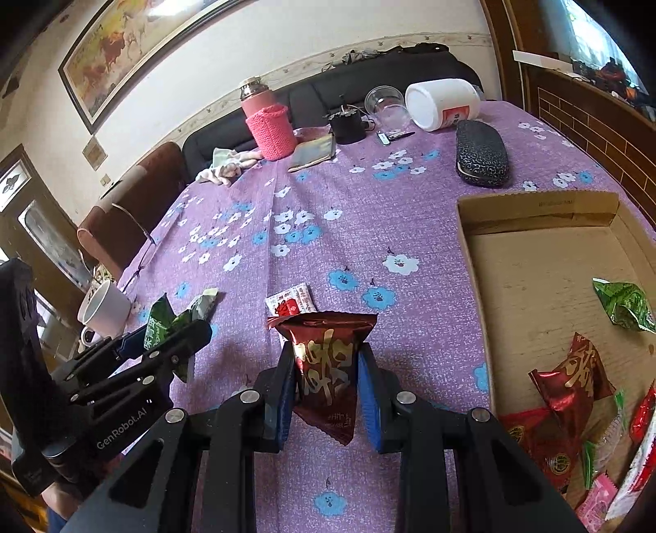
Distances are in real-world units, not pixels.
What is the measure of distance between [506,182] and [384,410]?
266mm

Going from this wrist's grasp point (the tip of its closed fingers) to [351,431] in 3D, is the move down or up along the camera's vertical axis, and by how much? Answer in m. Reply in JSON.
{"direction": "down", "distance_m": 0.038}

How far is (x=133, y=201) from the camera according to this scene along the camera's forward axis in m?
1.10

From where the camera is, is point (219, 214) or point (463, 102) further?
point (219, 214)

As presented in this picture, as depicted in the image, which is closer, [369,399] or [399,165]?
[369,399]

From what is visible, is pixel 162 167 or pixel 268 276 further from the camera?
pixel 162 167

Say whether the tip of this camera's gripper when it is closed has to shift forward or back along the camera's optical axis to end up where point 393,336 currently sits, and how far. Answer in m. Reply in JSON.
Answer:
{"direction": "forward", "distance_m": 0.032}

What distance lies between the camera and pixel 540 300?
13.0cm

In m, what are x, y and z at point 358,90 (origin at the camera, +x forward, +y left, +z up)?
(1.034, -0.180, 1.011)

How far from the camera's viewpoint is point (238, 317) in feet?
0.74

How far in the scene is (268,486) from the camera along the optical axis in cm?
12.3

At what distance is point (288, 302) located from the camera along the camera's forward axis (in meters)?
0.20

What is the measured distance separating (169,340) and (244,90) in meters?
0.48

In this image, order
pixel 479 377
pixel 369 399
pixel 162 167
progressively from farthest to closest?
pixel 162 167 → pixel 479 377 → pixel 369 399

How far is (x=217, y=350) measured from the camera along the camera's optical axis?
211 millimetres

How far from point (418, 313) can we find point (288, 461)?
0.440 ft

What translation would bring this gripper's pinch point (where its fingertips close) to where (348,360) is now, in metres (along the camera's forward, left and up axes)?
(-0.018, -0.010, 0.001)

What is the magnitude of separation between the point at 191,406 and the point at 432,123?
18.72 inches

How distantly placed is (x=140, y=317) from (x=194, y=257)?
0.13 metres

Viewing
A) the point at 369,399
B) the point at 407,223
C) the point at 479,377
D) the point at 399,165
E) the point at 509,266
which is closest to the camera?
the point at 369,399

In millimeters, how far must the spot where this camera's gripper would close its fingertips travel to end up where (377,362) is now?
43

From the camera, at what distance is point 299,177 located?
1.198 ft

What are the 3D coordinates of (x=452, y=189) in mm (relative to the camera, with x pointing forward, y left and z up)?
(228, -135, 99)

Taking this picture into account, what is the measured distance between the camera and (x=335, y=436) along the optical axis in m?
0.11

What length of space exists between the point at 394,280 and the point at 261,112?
1.351ft

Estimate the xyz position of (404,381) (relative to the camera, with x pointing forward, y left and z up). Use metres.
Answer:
(0.140, -0.050, -0.060)

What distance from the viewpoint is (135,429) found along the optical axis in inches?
3.01
